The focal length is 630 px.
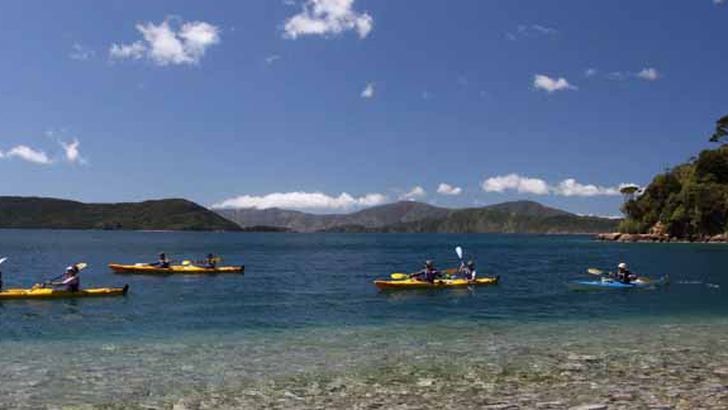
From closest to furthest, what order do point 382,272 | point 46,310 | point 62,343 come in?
point 62,343, point 46,310, point 382,272

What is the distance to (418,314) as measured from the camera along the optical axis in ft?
101

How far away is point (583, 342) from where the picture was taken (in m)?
22.1

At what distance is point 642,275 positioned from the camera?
63.9 meters

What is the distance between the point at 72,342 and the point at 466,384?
14270 millimetres

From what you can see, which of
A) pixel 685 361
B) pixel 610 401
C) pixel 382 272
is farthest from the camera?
pixel 382 272

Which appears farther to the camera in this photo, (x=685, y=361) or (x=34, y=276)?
(x=34, y=276)

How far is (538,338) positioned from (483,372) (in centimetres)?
703

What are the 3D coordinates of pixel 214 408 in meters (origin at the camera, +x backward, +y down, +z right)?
(-13.19, 4.21, -3.11)

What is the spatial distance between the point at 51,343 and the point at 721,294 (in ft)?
130

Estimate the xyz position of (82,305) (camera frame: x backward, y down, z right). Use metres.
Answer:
(-33.20, 5.33, -14.91)

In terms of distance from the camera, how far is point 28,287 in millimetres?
46525

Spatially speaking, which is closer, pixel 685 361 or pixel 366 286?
pixel 685 361

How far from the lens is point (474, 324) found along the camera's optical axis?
27.1 meters

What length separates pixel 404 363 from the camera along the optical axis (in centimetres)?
1812

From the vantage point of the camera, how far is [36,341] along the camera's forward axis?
22.3m

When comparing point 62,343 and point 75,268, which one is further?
point 75,268

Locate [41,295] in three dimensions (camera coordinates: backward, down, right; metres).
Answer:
(-34.72, 5.03, -17.96)

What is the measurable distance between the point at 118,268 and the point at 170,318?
33.0m

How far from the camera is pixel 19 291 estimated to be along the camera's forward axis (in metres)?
34.8

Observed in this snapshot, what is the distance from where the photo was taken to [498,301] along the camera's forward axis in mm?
36918

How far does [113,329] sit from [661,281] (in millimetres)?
38884

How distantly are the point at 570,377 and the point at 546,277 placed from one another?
44.4m
